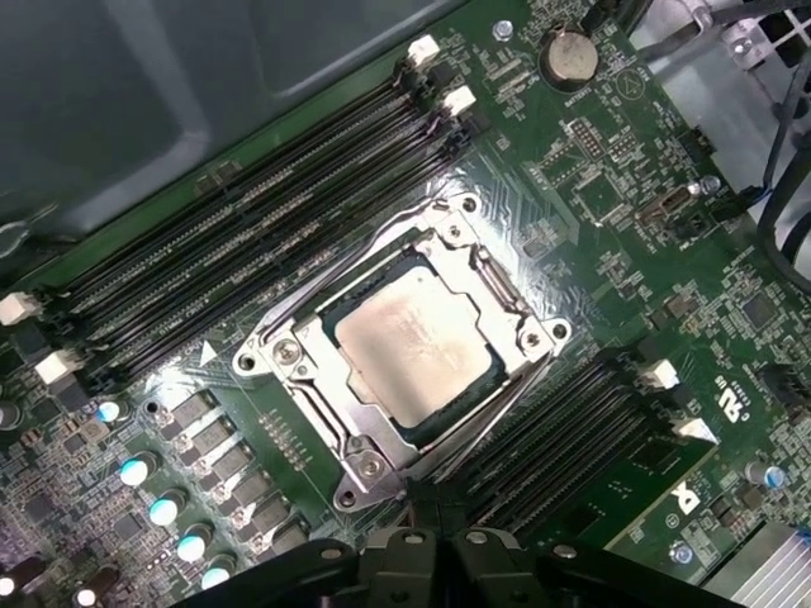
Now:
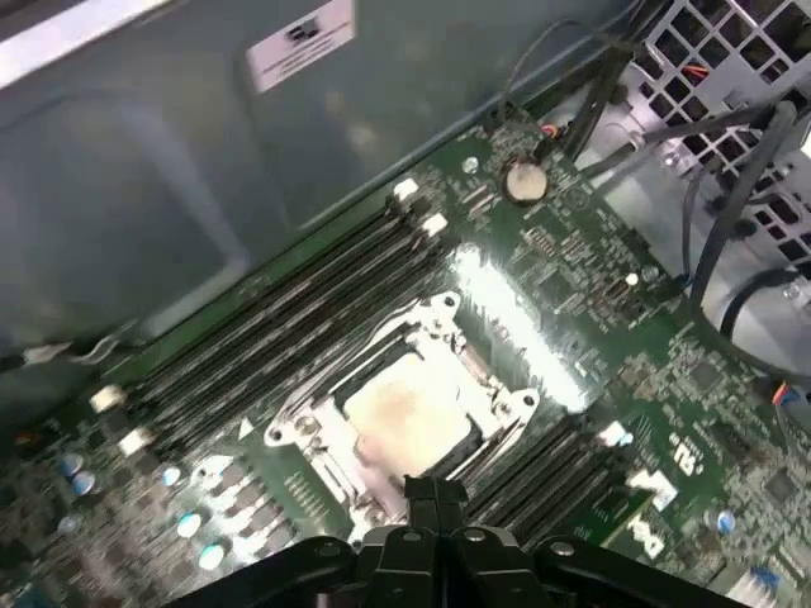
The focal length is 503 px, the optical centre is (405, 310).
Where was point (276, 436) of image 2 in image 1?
[248, 364]
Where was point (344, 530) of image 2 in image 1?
[331, 478]
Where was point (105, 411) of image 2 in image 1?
[16, 324]
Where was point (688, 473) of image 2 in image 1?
[733, 420]
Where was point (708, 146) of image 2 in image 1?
[794, 28]
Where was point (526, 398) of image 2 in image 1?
[557, 327]
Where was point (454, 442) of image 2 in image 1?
[470, 378]
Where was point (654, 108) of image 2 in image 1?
out of view
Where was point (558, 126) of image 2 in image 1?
out of view
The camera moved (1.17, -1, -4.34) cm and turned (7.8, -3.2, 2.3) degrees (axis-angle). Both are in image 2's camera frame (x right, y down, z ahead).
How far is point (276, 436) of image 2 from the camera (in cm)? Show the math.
Same point in image 1: (248, 364)
Lens distortion: small
Corrected for the turn = (248, 364) rotated by (-7.8, 3.2, -2.3) degrees = (279, 439)
Parallax in x = 279 − 276 = 3 px, too small to triangulate
Depth ≈ 19.9 cm
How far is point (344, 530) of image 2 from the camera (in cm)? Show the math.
Same point in image 1: (331, 478)
Lens distortion: small
Corrected for the turn = (331, 478) rotated by (-7.8, 3.2, -2.3) degrees = (365, 559)
Parallax in y = 559 − 530 = 29 px
Pixels from centre = 559 − 310 = 249 px
Depth = (focal length × move down − pixels from centre × move ahead) / parallax = (503 × (-1) − 249 × (-4.34)) / 29 = (-503 − (-1080.66)) / 29 = 577.66 / 29 = 19.9 cm
